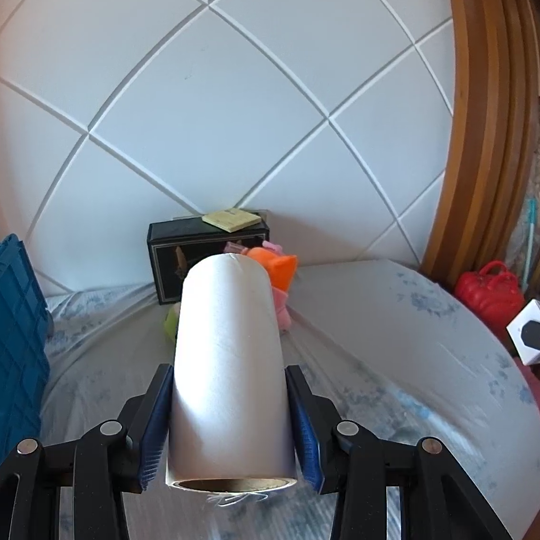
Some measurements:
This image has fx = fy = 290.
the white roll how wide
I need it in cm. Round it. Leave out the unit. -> 4
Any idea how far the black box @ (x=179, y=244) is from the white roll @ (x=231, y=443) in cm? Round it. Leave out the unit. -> 60
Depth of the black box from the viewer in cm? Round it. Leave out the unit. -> 65
